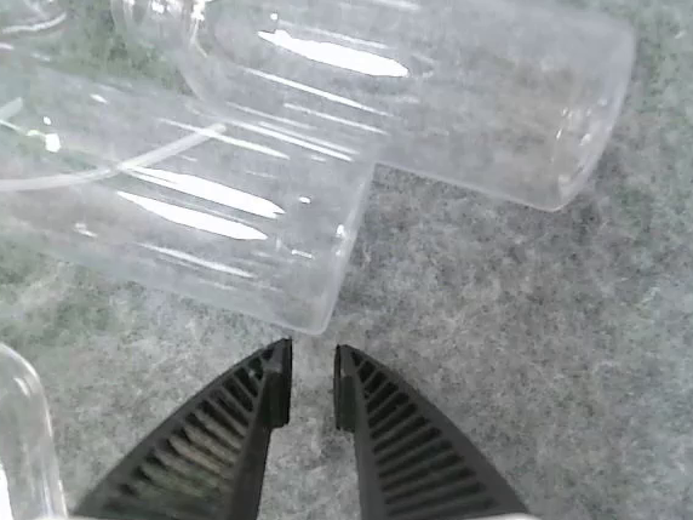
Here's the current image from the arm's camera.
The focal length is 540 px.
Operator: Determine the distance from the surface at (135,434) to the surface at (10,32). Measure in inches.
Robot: Just about 5 in.
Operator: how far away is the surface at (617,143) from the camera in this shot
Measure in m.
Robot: Somewhere near 0.16 m.
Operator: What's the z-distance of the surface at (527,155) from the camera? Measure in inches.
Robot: I'd estimate 6 in.
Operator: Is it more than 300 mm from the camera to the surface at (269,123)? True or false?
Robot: false
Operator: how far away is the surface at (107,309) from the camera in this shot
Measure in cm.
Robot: It's roughly 15 cm from the lens.
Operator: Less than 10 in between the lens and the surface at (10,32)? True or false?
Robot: true
